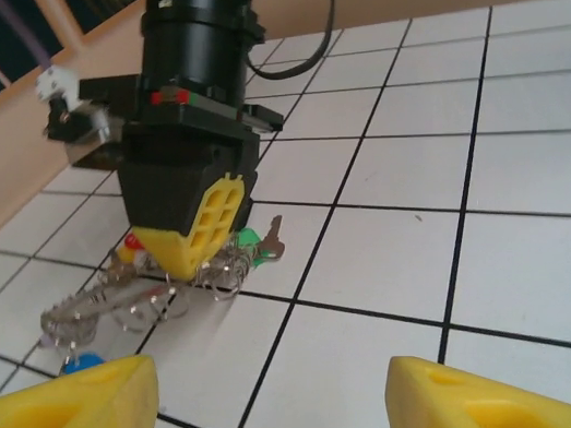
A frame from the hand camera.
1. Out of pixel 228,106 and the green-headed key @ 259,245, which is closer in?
pixel 228,106
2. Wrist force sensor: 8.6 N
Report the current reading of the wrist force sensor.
The wrist force sensor reads 8.6 N.
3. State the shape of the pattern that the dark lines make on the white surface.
A grid of four-sided cells
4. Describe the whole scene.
A black robotic arm with a yellow gripping part reaches down to a white surface marked with a grid of dark lines. Beneath it is a cluster of clear and metallic items with some colourful pieces, including a key. Two yellow fingertips show at the bottom edge of the view.
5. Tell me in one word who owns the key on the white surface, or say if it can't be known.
Unknown
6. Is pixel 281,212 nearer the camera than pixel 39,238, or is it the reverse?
pixel 281,212
